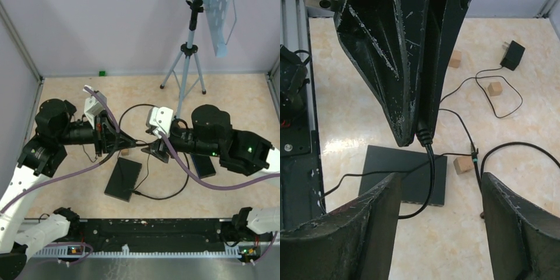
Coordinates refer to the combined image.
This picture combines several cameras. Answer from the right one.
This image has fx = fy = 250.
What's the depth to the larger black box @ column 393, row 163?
around 49cm

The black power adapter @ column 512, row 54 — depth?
around 64cm

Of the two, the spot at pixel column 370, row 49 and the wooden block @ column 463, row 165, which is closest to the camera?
the spot at pixel column 370, row 49

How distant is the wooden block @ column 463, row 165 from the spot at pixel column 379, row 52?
around 40cm

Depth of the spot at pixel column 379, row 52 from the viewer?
around 14cm

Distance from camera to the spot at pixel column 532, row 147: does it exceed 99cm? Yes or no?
no

